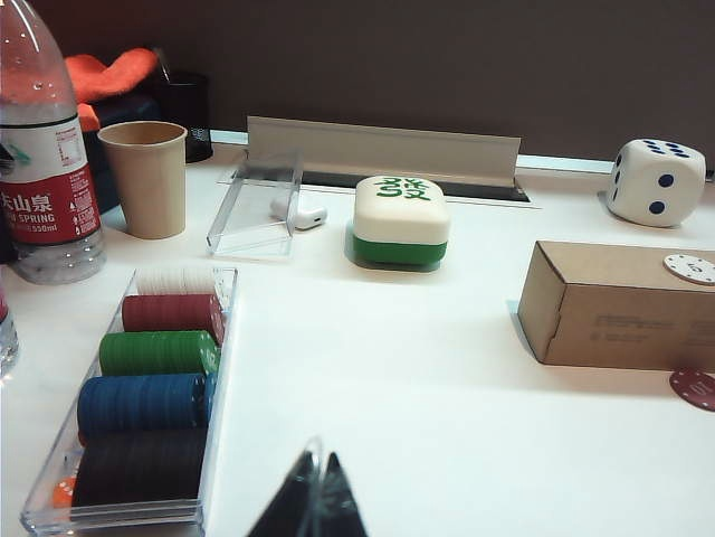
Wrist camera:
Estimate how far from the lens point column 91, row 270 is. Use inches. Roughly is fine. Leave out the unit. 16
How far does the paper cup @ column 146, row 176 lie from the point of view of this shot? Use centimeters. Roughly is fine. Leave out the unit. 44
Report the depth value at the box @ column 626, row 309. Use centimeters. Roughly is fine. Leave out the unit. 34
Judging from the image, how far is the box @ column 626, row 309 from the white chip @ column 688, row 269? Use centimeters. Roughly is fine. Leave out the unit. 6
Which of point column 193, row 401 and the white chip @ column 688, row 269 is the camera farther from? white chip @ column 688, row 269
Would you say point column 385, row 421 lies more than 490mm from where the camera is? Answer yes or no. no
